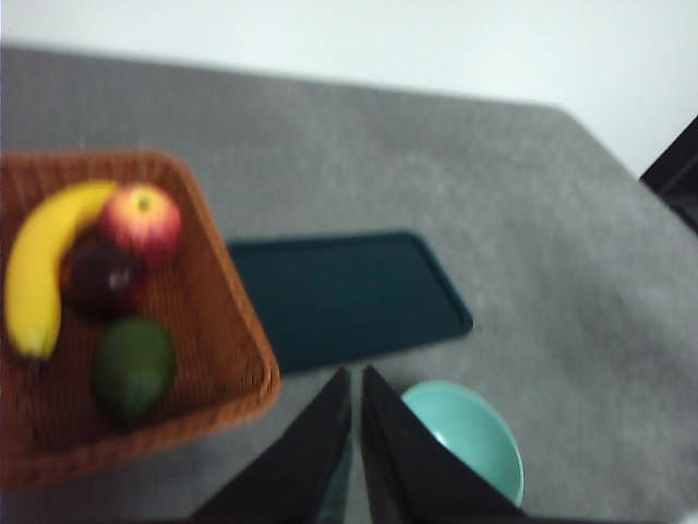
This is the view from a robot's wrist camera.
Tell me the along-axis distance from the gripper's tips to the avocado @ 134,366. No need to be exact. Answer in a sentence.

Looking down the gripper's axis, the fingertips are behind the avocado @ 134,366 by 19cm.

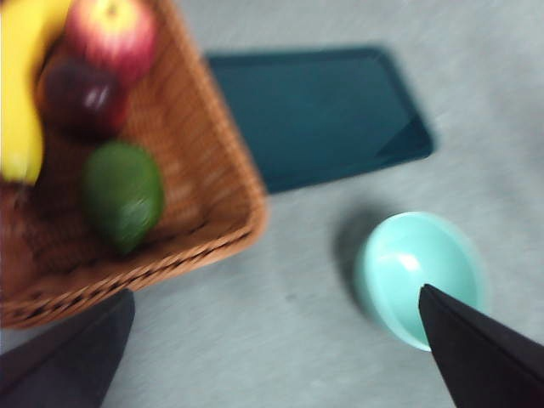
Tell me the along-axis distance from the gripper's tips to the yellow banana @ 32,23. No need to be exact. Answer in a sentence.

Looking down the gripper's axis, the fingertips are behind the yellow banana @ 32,23 by 23cm.

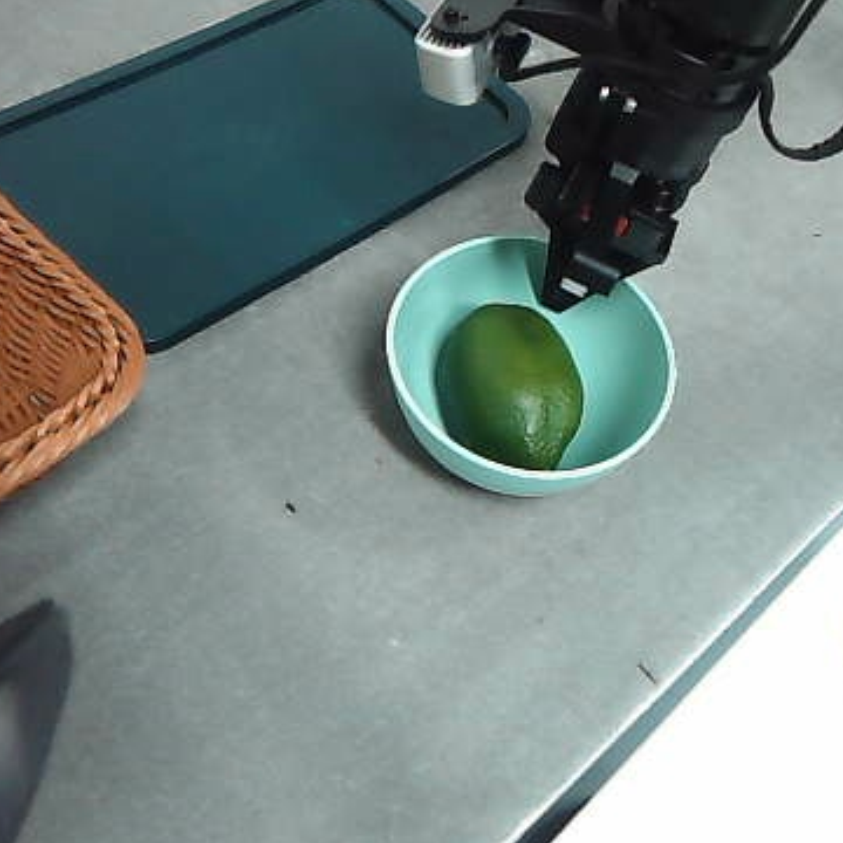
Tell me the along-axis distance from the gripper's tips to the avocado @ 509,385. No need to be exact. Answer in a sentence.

Looking down the gripper's axis, the fingertips are behind the avocado @ 509,385 by 31cm.

